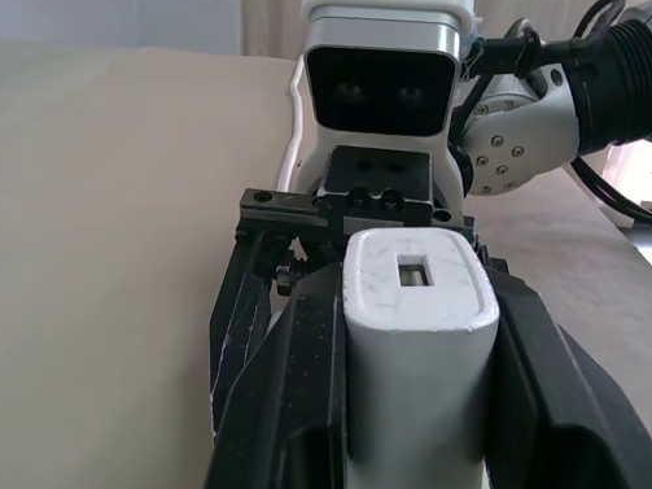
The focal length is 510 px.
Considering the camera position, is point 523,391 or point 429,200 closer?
point 523,391

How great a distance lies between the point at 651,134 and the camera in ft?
0.769

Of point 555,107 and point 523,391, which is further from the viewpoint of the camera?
point 555,107

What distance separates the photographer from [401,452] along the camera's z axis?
72 millimetres

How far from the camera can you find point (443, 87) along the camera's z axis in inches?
5.53

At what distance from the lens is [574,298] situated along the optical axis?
0.242 m

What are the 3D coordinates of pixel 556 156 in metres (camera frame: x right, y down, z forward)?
(0.112, -0.043, 0.241)

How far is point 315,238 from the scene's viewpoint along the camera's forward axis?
0.526 ft

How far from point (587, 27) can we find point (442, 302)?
0.808ft

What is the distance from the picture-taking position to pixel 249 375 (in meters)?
0.068

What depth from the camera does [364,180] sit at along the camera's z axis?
16.3 centimetres

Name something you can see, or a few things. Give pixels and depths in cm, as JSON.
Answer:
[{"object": "small white block", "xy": [418, 371], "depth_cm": 6.7}]

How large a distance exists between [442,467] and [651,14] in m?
0.237

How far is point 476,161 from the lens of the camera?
24.2 cm

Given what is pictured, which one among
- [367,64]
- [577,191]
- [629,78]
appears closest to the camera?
[367,64]

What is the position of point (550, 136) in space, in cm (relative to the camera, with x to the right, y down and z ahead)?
(10.5, -5.0, 23.2)

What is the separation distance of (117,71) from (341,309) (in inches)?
21.32
